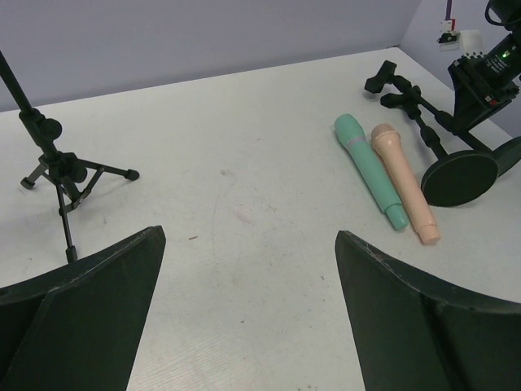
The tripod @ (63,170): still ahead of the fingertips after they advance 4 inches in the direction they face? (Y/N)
Y
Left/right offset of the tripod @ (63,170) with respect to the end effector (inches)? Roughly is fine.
left: 9 inches
